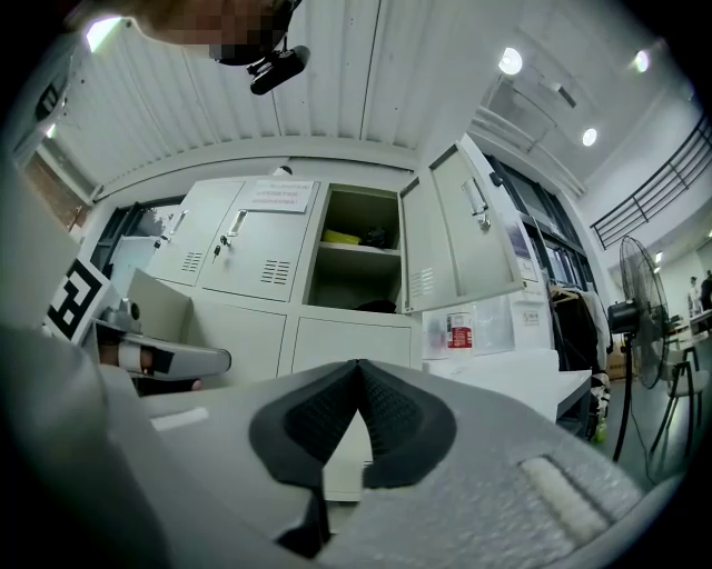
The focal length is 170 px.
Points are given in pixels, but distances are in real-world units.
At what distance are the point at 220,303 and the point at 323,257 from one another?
33.2 cm

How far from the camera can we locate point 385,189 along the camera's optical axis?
20.73 inches

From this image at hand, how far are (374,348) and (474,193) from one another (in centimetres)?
39.1

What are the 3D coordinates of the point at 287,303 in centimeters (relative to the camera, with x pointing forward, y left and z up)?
(36.4, 15.9, -5.9)

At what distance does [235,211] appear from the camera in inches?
17.26

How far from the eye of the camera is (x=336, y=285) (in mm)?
764

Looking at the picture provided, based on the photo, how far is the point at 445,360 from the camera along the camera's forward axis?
13.65 inches

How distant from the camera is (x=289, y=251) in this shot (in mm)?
412

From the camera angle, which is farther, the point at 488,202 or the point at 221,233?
the point at 221,233

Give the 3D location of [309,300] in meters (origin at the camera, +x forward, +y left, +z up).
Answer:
(0.419, 0.121, -0.057)

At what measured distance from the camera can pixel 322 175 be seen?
1.139m

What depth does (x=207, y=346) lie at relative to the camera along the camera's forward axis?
0.302m

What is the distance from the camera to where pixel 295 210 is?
1.491 ft

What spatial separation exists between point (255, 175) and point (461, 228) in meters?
1.474

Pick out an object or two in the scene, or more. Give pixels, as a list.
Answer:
- fan (639, 333)

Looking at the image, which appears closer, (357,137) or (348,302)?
(348,302)

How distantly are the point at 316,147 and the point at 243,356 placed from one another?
4.729 feet

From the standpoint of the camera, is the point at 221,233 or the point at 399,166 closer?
the point at 221,233
